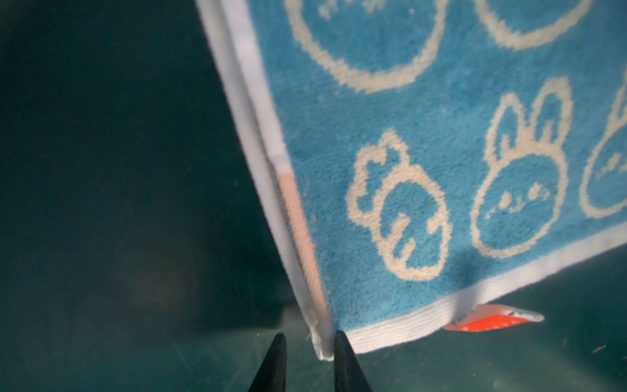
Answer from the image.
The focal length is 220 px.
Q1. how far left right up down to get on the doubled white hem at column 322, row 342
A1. Right by 0.3 in, down by 0.5 in.

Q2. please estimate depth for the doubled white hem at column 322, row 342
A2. About 4.0 in.

